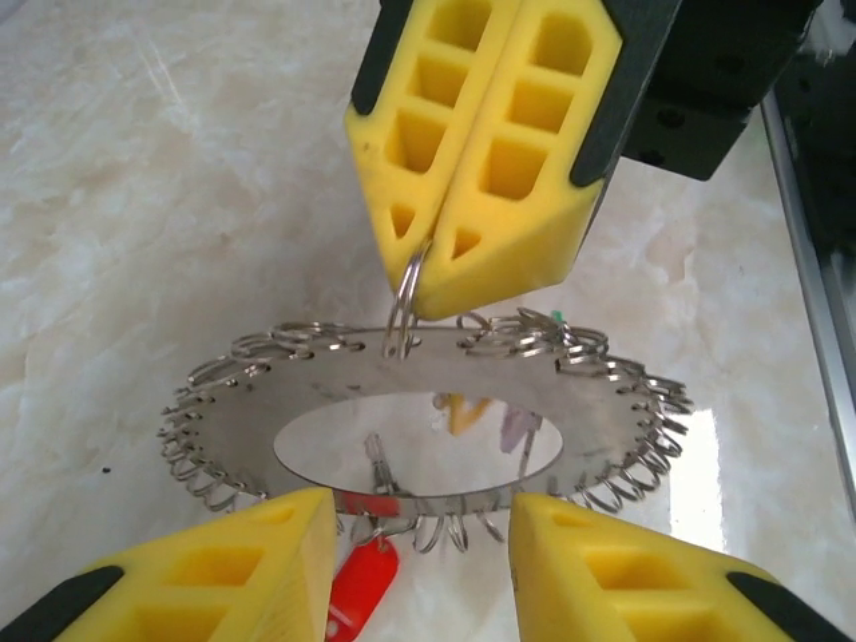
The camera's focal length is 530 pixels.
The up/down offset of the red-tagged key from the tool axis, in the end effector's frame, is 12.4 centimetres down.
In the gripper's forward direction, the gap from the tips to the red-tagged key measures 8.6 centimetres.
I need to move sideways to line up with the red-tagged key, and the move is 2.4 centimetres to the left.
